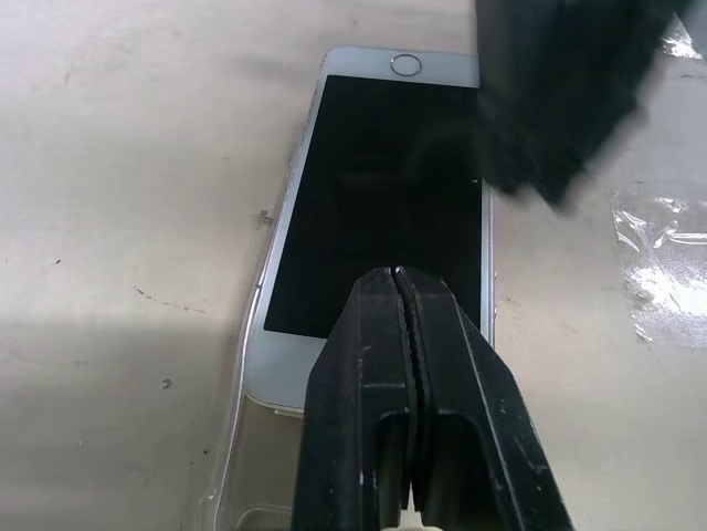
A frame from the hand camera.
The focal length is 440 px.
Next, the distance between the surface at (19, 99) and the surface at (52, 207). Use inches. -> They're about 2.0 inches apart.
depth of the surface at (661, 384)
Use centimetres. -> Its depth is about 10.7 centimetres.
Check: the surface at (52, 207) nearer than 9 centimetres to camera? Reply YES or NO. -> NO
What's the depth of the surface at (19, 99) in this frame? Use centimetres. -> Approximately 14.1 centimetres.
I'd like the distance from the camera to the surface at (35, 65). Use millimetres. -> Its depth is about 150 millimetres.
